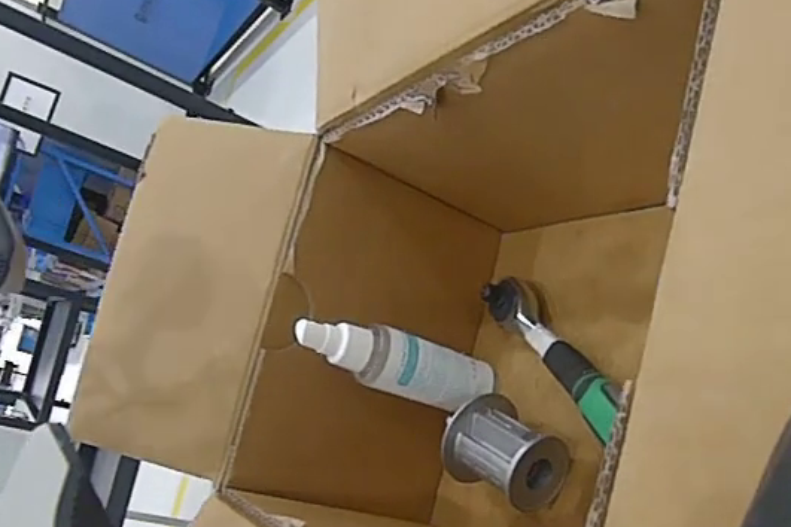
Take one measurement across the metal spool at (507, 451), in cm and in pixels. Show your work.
Real size ≈ 7.5 cm
Opposite edges: (447, 422), (564, 480)
Apparent size = √((564 - 447)² + (480 - 422)²) = 131 px
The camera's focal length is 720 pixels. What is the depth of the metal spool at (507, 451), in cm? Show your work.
Distance = focal length · real size / apparent size = 720 · 7.5 / 131 = 41.2 cm
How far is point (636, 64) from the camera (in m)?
0.28
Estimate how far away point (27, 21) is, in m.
0.82
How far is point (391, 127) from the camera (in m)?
0.40
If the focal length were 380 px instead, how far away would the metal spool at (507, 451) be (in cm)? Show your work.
Distance = focal length · real size / apparent size = 380 · 7.5 / 131 = 21.8 cm
